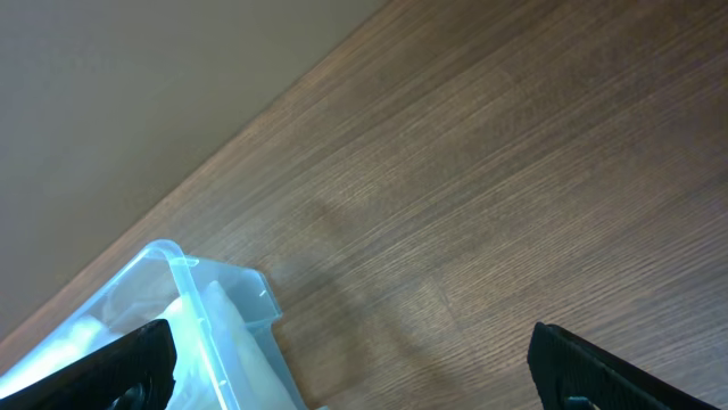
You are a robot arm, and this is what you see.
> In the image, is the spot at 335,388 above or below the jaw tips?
The spot at 335,388 appears below the jaw tips in the image.
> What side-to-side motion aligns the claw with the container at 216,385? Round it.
Best guess: 10 centimetres to the left.
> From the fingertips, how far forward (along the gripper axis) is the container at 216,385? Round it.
Roughly 11 centimetres.
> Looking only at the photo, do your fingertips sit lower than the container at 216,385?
No.
